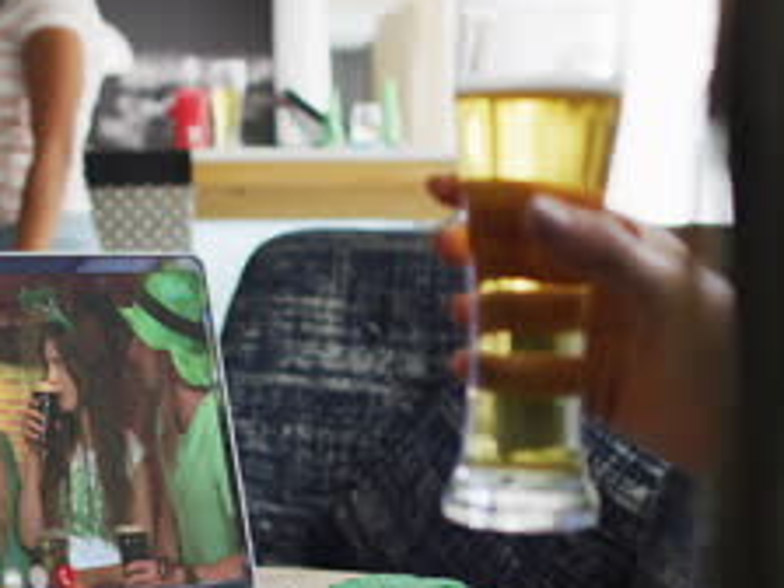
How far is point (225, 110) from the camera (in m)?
6.121
